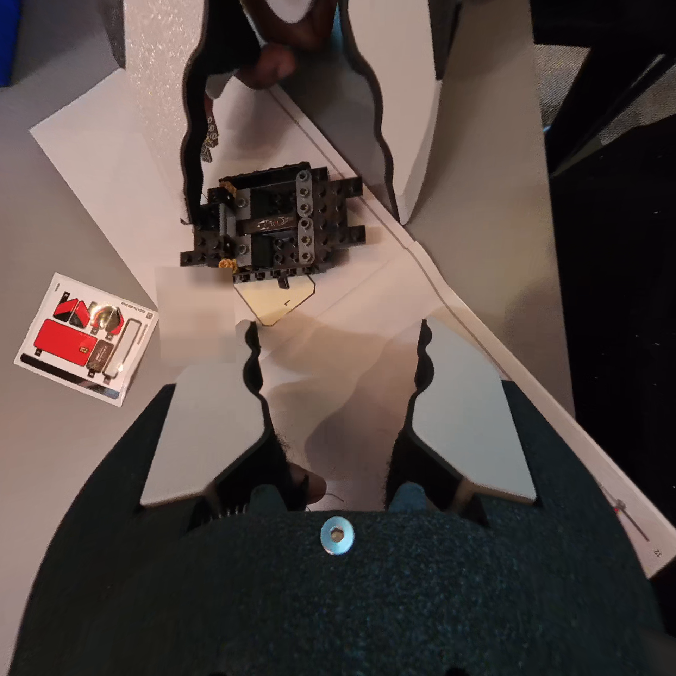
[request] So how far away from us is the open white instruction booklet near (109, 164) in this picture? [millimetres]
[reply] 163
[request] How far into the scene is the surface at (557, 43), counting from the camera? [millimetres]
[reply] 209
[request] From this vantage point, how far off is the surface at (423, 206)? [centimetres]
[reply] 15.1
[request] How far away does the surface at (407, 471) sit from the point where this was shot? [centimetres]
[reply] 7.6
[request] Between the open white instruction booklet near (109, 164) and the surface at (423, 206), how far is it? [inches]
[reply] 7.1
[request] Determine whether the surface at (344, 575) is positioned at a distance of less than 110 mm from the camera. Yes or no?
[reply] yes
